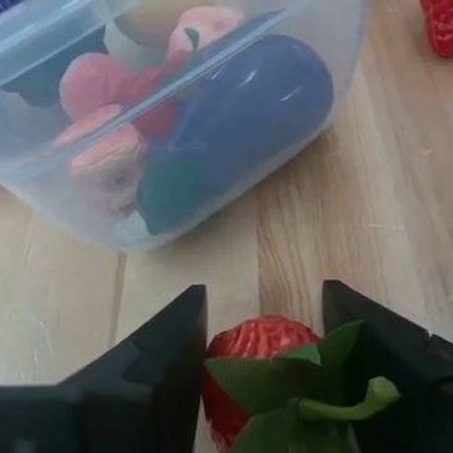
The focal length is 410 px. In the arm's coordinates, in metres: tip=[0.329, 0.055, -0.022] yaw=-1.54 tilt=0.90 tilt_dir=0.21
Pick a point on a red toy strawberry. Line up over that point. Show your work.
Red toy strawberry: at (256, 359)
Where the gripper would land: (268, 304)
Gap right in the picture ≈ -0.001 m
Gap up in the picture ≈ -0.020 m
Picture right, in the arm's axes = (cos(yaw), sin(yaw)) = (cos(-1.54), sin(-1.54)) = (0.031, -1.000)
Picture up, in the arm's axes = (-sin(yaw), cos(yaw)) = (1.000, 0.031)
Move = gap right × picture right + gap up × picture up = -0.001 × (0.031, -1.000) + (-0.020) × (1.000, 0.031) = (-0.020, 0.000) m
Target = tip + move = (0.329, 0.055) + (-0.020, 0.000) = (0.309, 0.055) m
Length of the move = √((-0.020)² + 0.000²) = 0.02000 m
Lined up before moving (within 0.02 m)? 0.02000 ≥ 0.02, so no
